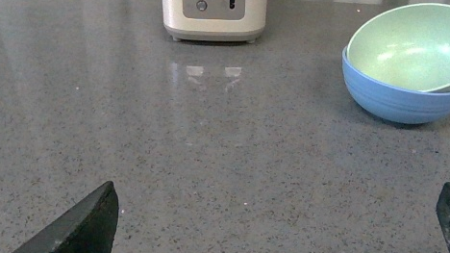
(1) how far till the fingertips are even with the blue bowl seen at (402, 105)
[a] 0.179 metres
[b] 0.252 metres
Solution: [b] 0.252 metres
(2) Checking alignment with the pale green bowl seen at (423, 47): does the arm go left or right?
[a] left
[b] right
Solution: [b] right
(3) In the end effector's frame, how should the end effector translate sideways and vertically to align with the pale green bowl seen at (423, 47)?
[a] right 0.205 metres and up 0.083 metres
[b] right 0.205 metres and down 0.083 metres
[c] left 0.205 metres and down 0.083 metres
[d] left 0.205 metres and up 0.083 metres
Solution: [b] right 0.205 metres and down 0.083 metres
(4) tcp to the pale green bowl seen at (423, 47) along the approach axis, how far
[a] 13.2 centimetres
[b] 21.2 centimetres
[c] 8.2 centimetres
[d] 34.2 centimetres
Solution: [d] 34.2 centimetres
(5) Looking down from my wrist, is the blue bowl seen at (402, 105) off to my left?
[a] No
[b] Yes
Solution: [a] No
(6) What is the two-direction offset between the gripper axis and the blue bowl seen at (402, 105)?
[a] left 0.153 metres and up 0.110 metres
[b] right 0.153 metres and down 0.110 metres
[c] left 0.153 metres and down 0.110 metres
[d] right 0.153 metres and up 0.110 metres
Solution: [b] right 0.153 metres and down 0.110 metres
